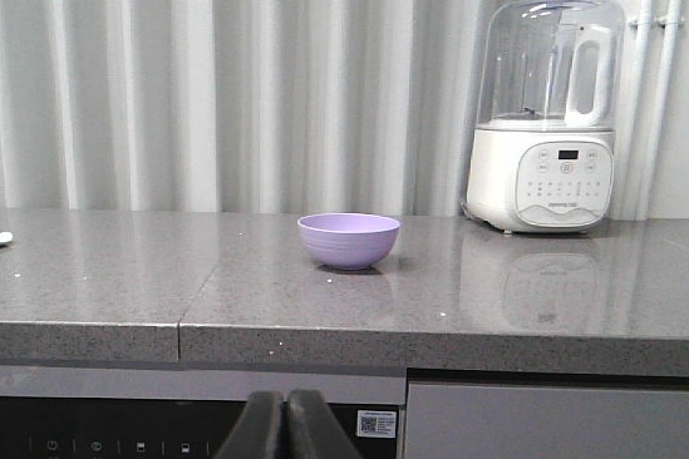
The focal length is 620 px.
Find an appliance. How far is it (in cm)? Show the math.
Location: (542, 151)
Endpoints: (478, 110), (613, 119)
Size in pixels = sqrt((613 - 478)^2 + (119 - 110)^2) = 135 px
Physical size ≈ 22.9 cm
Distance from the camera = focal length * physical size / size in pixels = 620 * 22.9 / 135 = 105.2 cm
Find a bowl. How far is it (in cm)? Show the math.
Location: (347, 241)
Endpoints: (303, 241), (394, 241)
Size in pixels = 394 - 303 = 91 px
Physical size ≈ 11.6 cm
Distance from the camera = focal length * physical size / size in pixels = 620 * 11.6 / 91 = 79.0 cm
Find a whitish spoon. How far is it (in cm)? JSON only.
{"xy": [1, 238], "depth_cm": 92.2}
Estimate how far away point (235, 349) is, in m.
0.61
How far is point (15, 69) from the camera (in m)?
1.19
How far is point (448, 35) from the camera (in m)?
1.14
